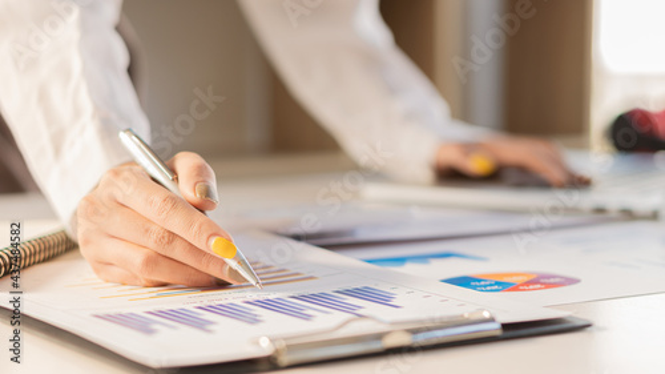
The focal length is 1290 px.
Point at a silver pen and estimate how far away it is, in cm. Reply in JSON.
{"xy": [172, 185], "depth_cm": 72.0}
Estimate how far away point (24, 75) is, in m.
0.868
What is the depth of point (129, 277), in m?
0.699
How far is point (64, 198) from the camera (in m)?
0.833
